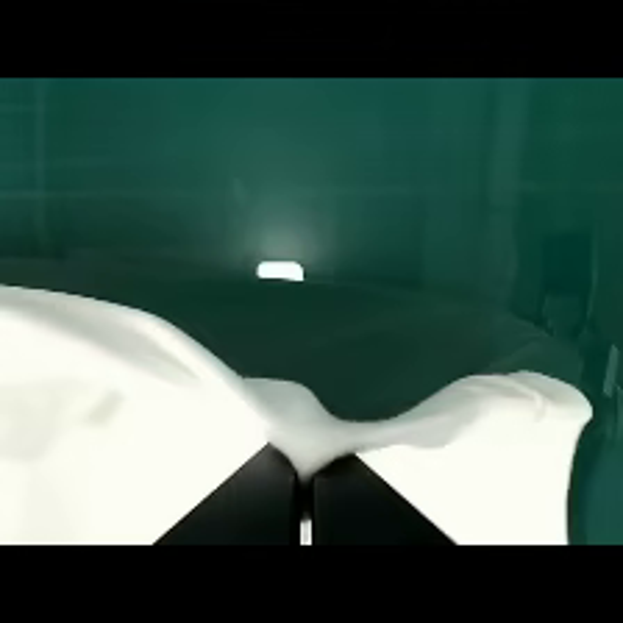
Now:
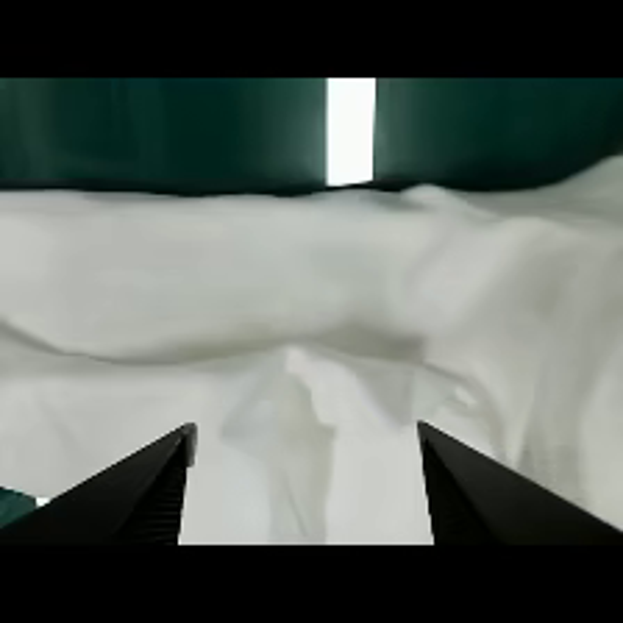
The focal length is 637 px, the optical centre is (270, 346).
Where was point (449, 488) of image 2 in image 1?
on the gripper
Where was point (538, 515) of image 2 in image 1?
on the gripper
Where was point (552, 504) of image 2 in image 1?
on the gripper
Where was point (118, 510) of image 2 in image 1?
on the gripper
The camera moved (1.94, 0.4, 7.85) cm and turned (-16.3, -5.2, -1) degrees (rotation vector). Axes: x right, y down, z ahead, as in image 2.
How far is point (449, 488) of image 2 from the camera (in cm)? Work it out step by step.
In image 1: it moves with the camera, so can't triangulate
Depth: about 15.1 cm
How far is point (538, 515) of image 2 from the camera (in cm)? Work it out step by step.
In image 1: it moves with the camera, so can't triangulate
Depth: about 11.8 cm
